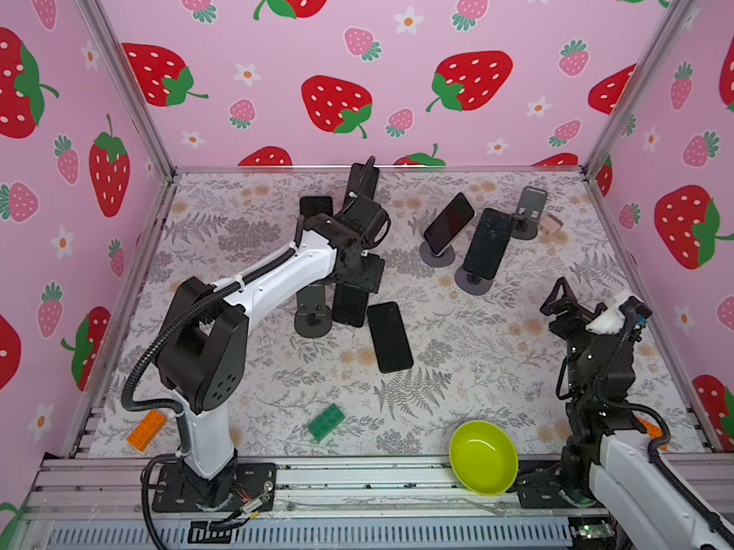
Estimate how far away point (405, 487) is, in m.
0.76
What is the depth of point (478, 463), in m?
0.78
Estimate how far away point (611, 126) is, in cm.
114.5
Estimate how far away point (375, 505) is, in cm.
74.5
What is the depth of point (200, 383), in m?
0.48
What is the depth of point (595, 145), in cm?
121.0
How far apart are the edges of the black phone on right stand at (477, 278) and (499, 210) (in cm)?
15.2
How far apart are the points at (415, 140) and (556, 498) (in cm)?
82.8
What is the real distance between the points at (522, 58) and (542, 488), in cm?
86.5
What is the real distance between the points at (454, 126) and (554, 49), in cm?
28.7
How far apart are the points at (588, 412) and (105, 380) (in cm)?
88.1
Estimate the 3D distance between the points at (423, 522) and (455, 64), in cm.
91.5
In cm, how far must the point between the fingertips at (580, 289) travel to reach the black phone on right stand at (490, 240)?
19.3
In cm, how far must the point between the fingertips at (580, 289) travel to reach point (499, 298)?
19.4
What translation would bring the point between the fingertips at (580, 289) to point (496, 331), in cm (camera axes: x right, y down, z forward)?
-12.2, 10.6, 11.0
